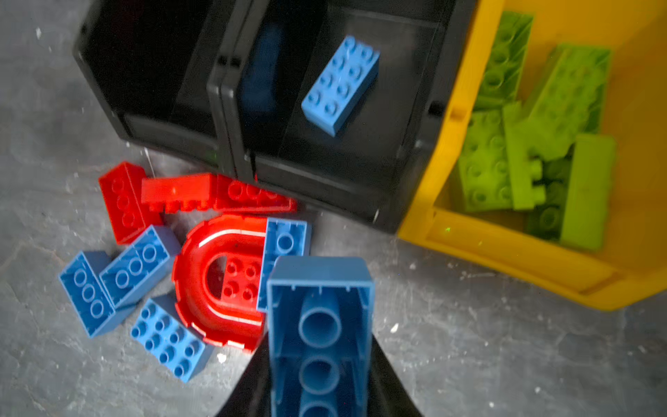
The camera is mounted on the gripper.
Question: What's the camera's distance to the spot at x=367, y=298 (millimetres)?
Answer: 71mm

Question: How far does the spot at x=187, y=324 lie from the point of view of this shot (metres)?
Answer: 0.188m

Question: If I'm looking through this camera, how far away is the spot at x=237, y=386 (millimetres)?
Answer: 65mm

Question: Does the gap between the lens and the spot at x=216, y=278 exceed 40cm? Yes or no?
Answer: no

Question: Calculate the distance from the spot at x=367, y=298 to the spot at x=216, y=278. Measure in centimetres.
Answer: 17.3cm

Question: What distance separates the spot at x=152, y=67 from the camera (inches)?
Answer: 8.0in

